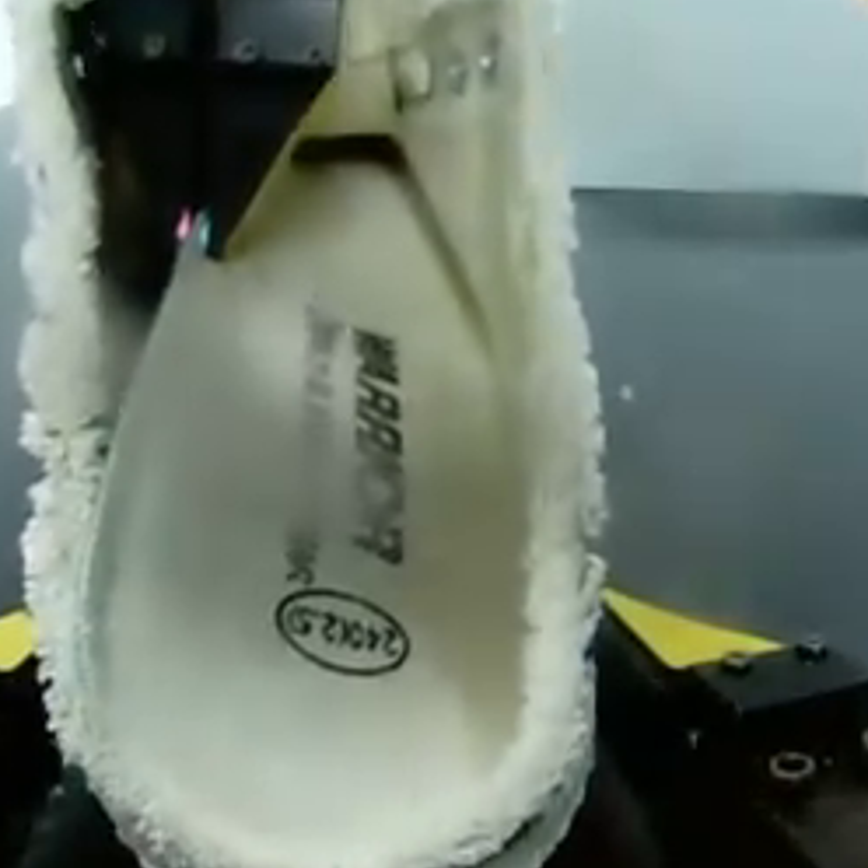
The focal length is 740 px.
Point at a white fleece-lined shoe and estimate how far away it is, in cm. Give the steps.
Location: (320, 575)
Edge pixels: (30, 401), (597, 391)
Size in the image = sqrt((597 - 30)^2 + (401 - 391)^2) = 567 px
Real size ≈ 7.9 cm
Depth = focal length * real size / size in the image = 740 * 7.9 / 567 = 10.3 cm
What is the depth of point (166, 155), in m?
0.124
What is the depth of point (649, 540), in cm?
15.5
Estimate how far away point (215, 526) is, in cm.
10.1
